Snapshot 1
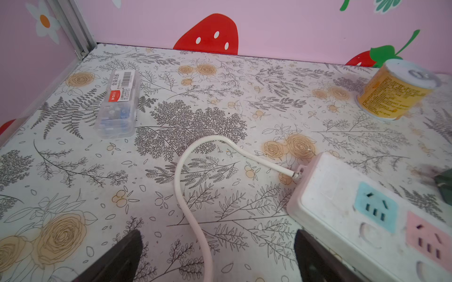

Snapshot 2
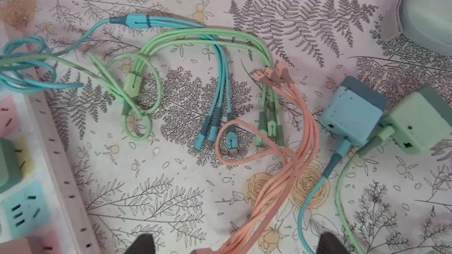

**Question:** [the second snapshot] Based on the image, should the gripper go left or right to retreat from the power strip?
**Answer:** right

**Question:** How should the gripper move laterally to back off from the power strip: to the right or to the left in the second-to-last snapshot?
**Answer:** left

